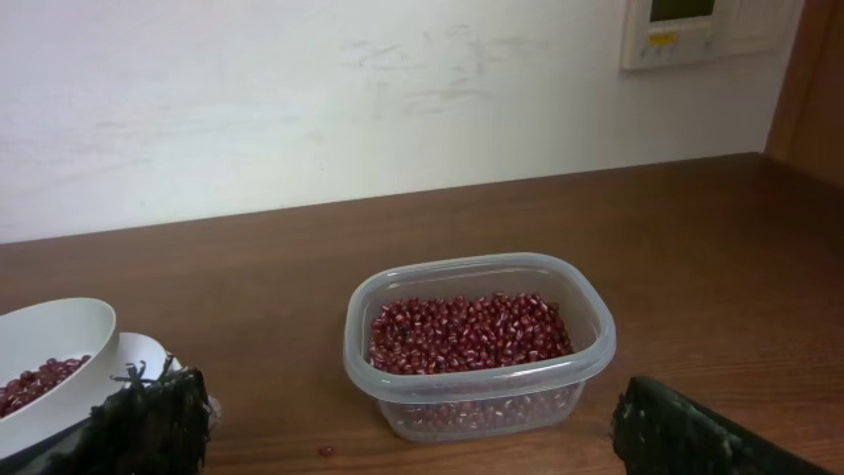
Input: Would you mind estimating how wide the tub at (480,339) is?
Output: Roughly 155 millimeters.
Input: How far into the scene is the single loose bean at (325,453), counting from the camera?
Output: About 275 millimeters from the camera.
